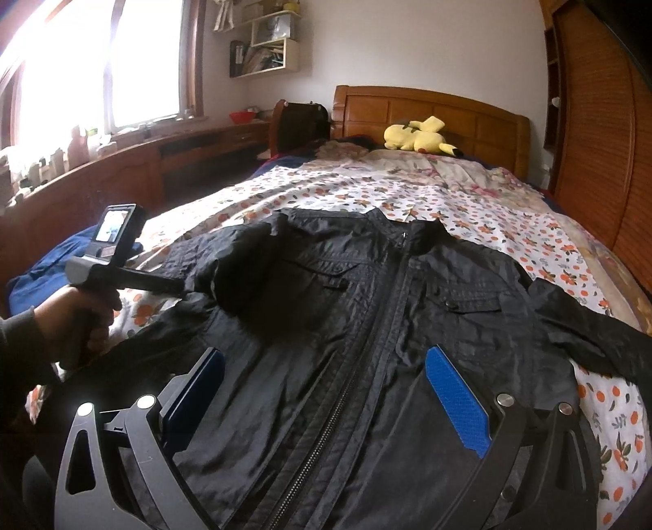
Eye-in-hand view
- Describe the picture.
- A black zip-up jacket lies on a bed with a patterned sheet in a sunlit bedroom, with gripper jaws in the foreground and a yellow plush toy near the wooden headboard.
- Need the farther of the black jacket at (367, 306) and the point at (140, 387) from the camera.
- the black jacket at (367, 306)
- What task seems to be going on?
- Someone using hand-held grippers seems to be spreading out or folding a jacket.
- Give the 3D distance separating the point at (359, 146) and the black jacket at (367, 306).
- approx. 1435 mm
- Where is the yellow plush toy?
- On the bed, by the headboard
